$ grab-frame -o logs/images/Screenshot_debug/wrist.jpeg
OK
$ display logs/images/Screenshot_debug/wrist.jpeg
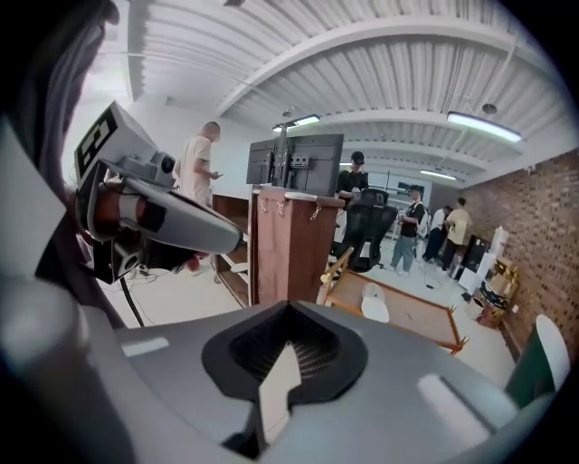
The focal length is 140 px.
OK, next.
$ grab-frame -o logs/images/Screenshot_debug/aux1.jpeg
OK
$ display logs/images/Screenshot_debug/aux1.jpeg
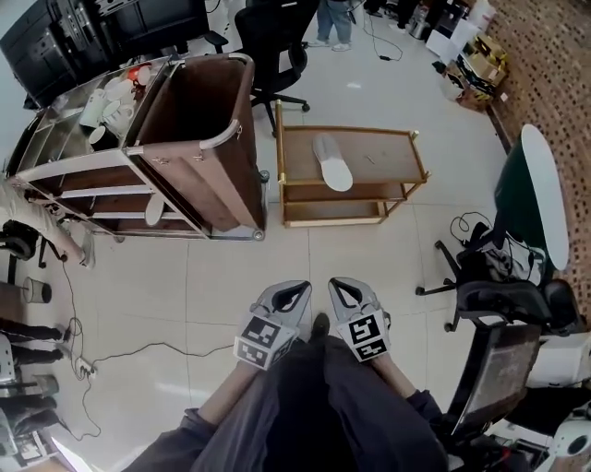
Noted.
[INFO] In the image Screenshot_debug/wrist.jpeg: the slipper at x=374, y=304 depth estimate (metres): 0.5
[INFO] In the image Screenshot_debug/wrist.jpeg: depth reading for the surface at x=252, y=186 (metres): 0.6
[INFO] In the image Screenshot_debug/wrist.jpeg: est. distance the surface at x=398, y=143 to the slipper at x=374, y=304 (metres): 4.1
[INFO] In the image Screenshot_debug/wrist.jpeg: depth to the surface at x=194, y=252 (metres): 0.1
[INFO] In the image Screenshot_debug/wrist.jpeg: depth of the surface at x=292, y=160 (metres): 1.3
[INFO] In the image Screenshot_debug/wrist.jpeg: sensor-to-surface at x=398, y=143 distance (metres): 2.6
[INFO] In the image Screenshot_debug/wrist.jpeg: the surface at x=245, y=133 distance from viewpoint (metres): 2.9
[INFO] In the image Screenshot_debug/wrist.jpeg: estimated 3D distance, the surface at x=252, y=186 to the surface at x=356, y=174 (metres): 1.5
